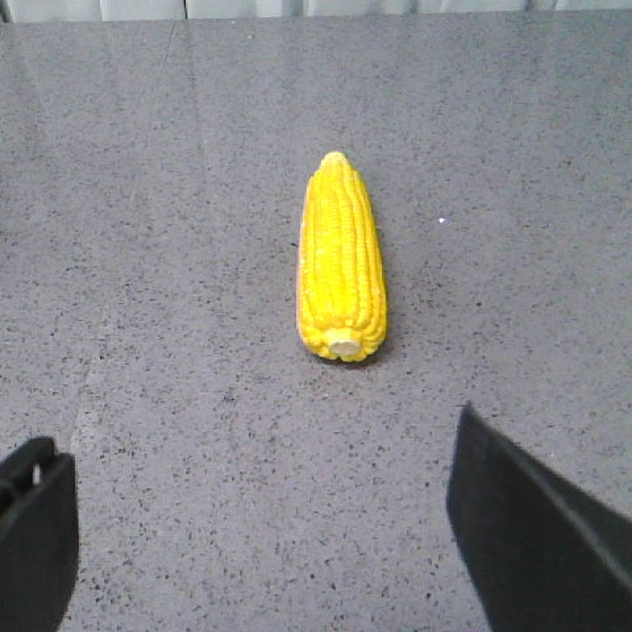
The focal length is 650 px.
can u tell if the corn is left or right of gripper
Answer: Right
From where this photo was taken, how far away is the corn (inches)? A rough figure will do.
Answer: Roughly 14 inches
